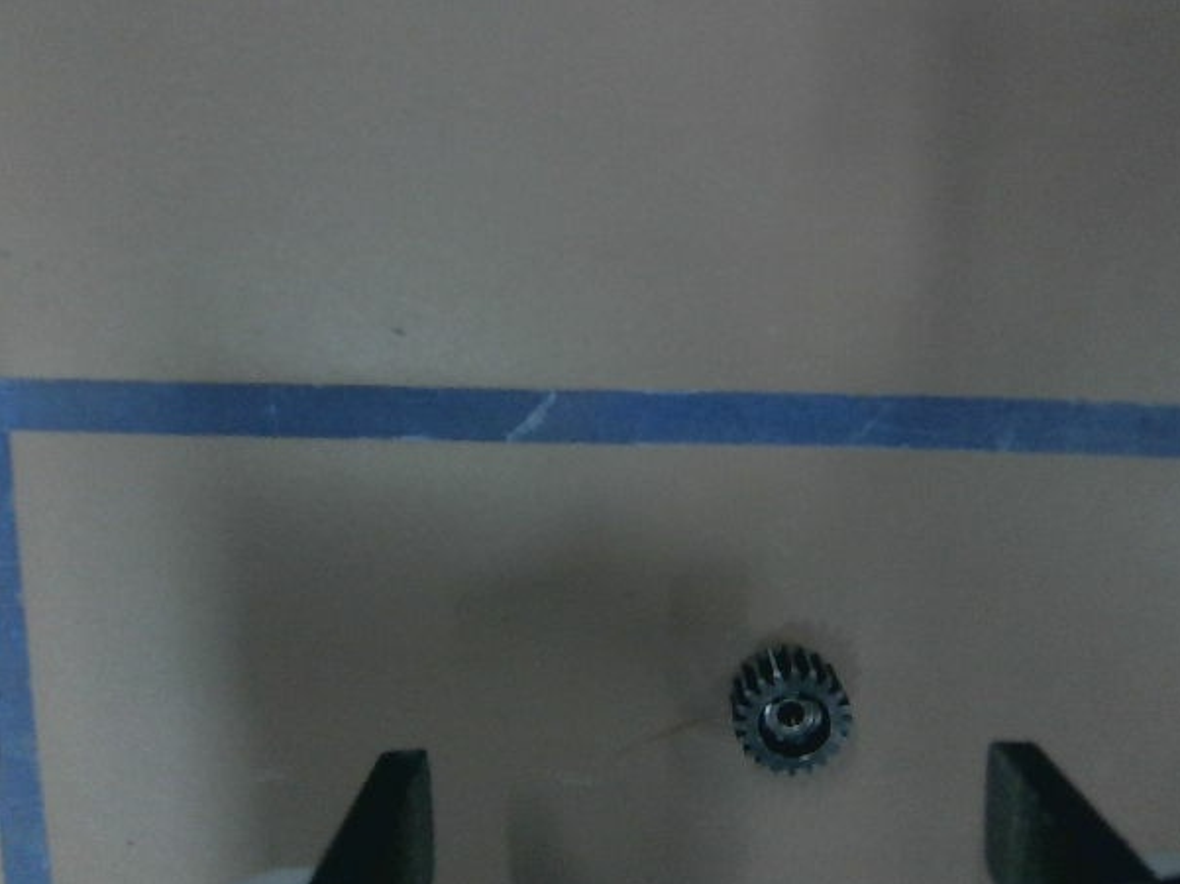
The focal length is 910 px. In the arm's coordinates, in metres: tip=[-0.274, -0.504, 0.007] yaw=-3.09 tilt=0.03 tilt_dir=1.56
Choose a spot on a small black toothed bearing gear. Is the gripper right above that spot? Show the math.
Small black toothed bearing gear: at (790, 702)
Spot straight below the gripper: (696, 720)
Gap right in the picture ≈ 0.017 m
Gap up in the picture ≈ 0.006 m
Picture right, in the arm's axes = (cos(yaw), sin(yaw)) = (cos(-3.09), sin(-3.09)) = (-0.999, -0.052)
Picture up, in the arm's axes = (-sin(yaw), cos(yaw)) = (0.052, -0.999)
Move = gap right · picture right + gap up · picture up = 0.017 · (-0.999, -0.052) + 0.006 · (0.052, -0.999) = (-0.017, -0.007) m
Target = tip + move = (-0.274, -0.504) + (-0.017, -0.007) = (-0.291, -0.511) m
Length of the move = √((-0.017)² + (-0.007)²) = 0.018 m
Lined up (within 0.02 m)? 0.018 < 0.02, so yes
